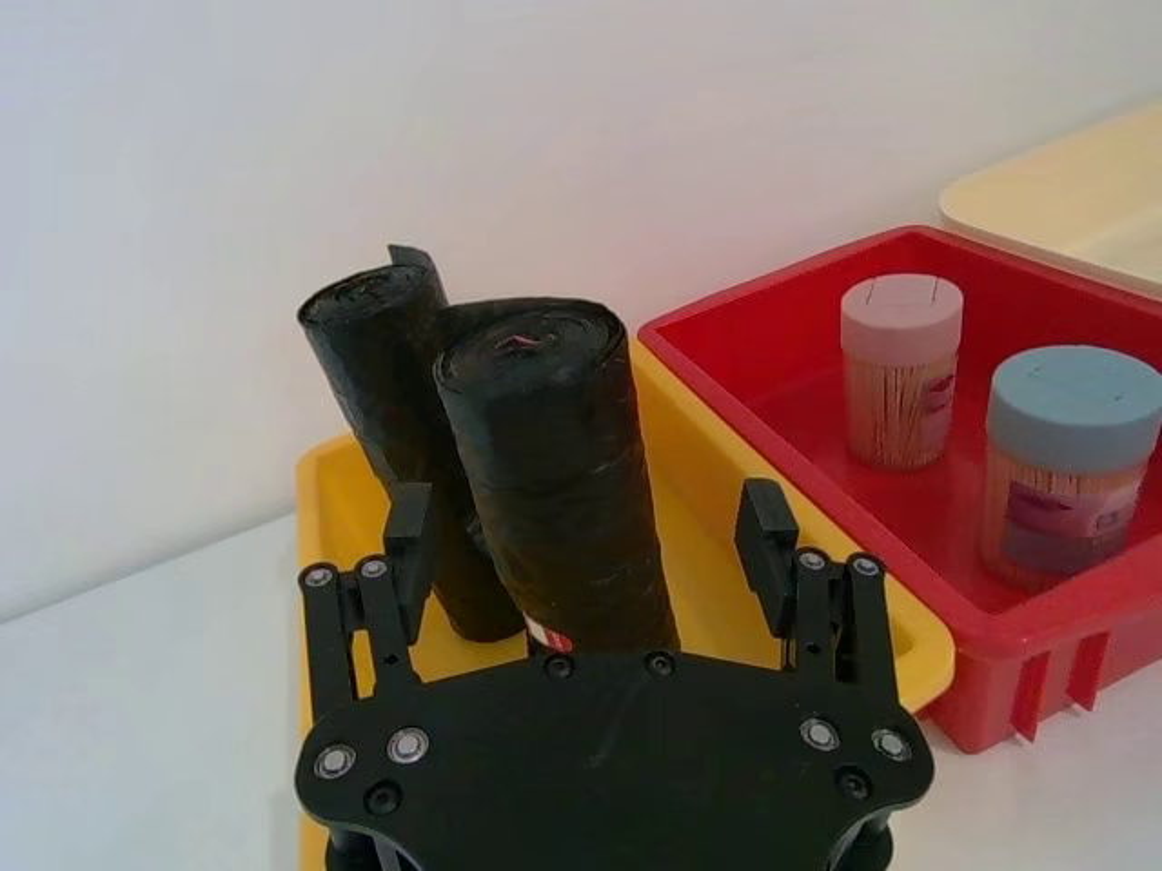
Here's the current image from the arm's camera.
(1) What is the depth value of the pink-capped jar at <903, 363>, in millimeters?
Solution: 287 millimeters
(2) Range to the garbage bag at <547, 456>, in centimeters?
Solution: 15.8 centimeters
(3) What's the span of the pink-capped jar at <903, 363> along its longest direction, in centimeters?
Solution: 8.5 centimeters
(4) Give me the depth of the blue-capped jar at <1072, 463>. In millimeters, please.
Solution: 221 millimeters
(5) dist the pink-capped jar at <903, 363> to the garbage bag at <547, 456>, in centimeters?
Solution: 19.1 centimeters
